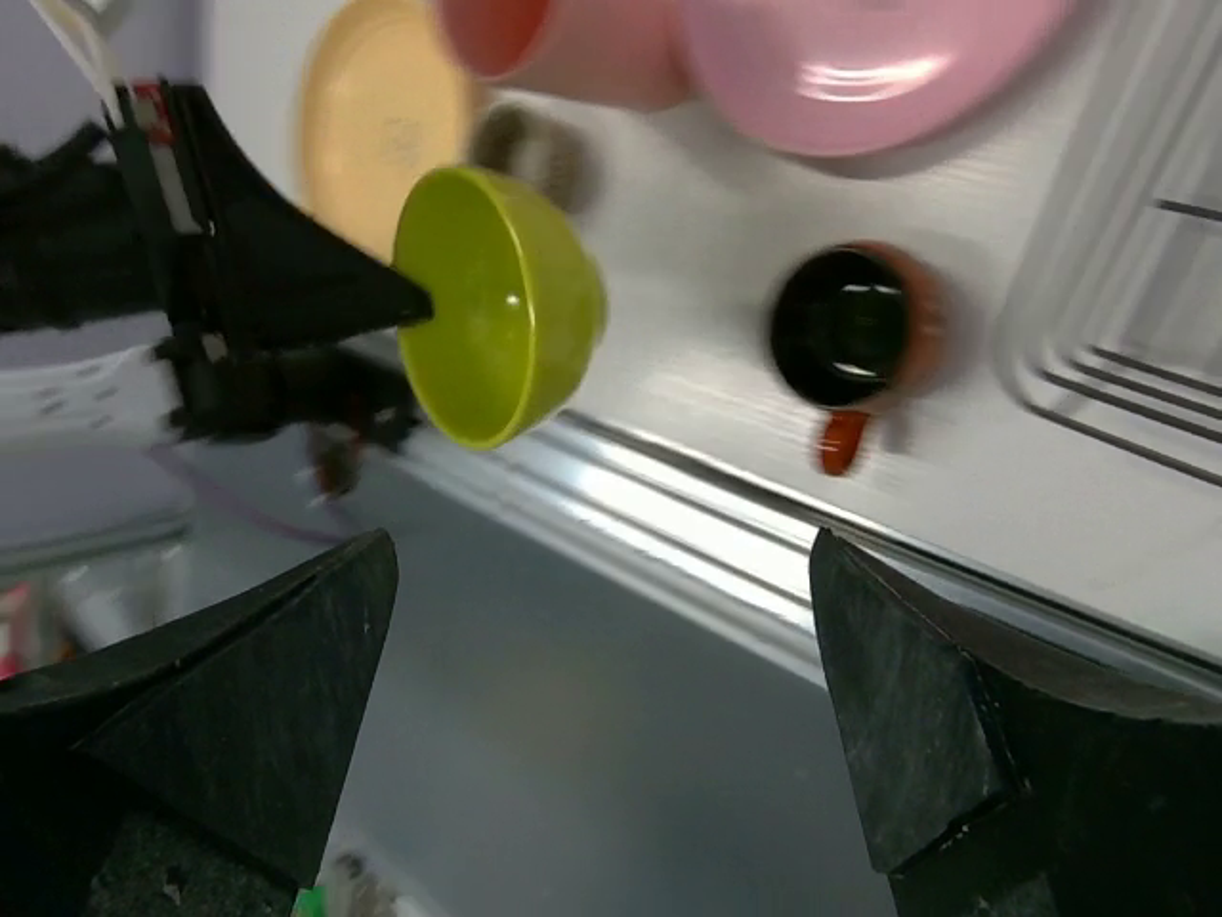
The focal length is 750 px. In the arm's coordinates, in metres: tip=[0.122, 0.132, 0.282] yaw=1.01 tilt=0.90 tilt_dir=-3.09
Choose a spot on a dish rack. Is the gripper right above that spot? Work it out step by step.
Dish rack: at (1110, 342)
Where the gripper would land: (955, 409)
Offset right in the image: about 0.062 m
Offset up in the image: about 0.033 m
Image right, in the arm's axes = (cos(yaw), sin(yaw)) = (cos(1.01), sin(1.01)) = (0.532, 0.847)
Image up, in the arm's axes = (-sin(yaw), cos(yaw)) = (-0.847, 0.532)
Move = offset right * image right + offset up * image up = 0.062 * (0.532, 0.847) + 0.033 * (-0.847, 0.532) = (0.005, 0.070) m
Target = tip + move = (0.122, 0.132) + (0.005, 0.070) = (0.127, 0.202) m
Distance to move = sqrt(0.005^2 + 0.070^2) = 0.070 m
Lined up (within 0.02 m)? 0.070 >= 0.02, so no
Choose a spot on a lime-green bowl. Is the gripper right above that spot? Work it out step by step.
Lime-green bowl: at (455, 220)
Where the gripper would land: (955, 409)
Offset right in the image: about -0.166 m
Offset up in the image: about 0.086 m
Image right, in the arm's axes = (cos(yaw), sin(yaw)) = (cos(1.01), sin(1.01)) = (0.532, 0.847)
Image up, in the arm's axes = (-sin(yaw), cos(yaw)) = (-0.847, 0.532)
Move = offset right * image right + offset up * image up = -0.166 * (0.532, 0.847) + 0.086 * (-0.847, 0.532) = (-0.161, -0.095) m
Target = tip + move = (0.122, 0.132) + (-0.161, -0.095) = (-0.039, 0.037) m
Distance to move = sqrt((-0.161)^2 + (-0.095)^2) = 0.187 m
Lined up (within 0.02 m)? 0.187 >= 0.02, so no
